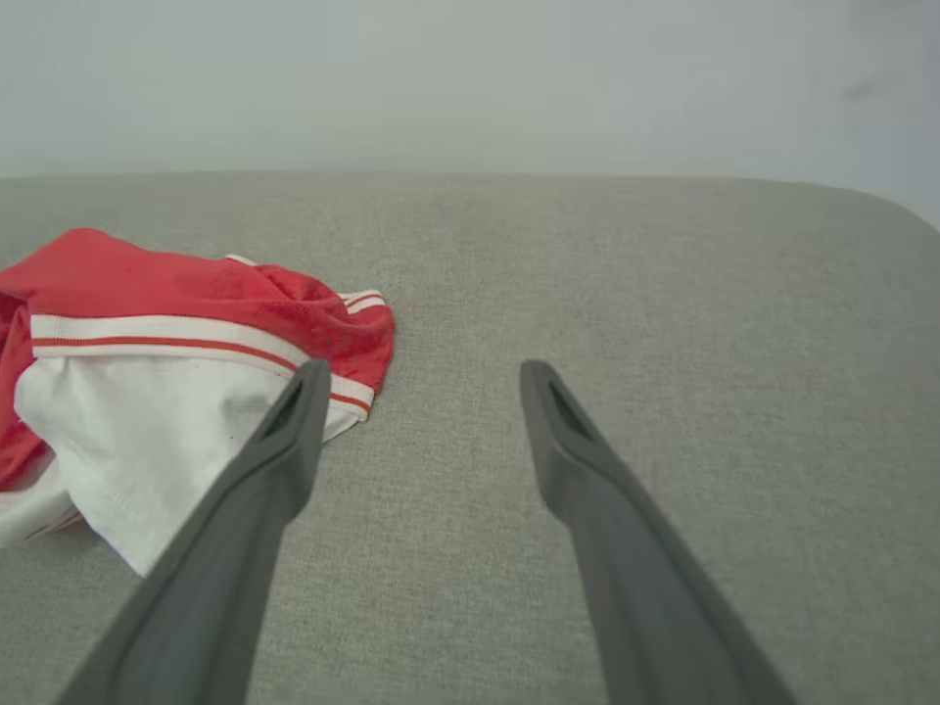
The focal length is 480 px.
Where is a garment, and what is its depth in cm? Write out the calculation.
Location: (149, 344)
Opposite edges: (128, 561), (185, 255)
Span in pixels = sqrt((185 - 128)^2 + (561 - 255)^2) = 311 px
Actual span: about 14.1 cm
Depth = focal length * actual span / span in pixels = 480 * 14.1 / 311 = 21.8 cm
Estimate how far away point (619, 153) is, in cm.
57.0
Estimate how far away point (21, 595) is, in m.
0.208
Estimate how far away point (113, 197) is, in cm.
45.0
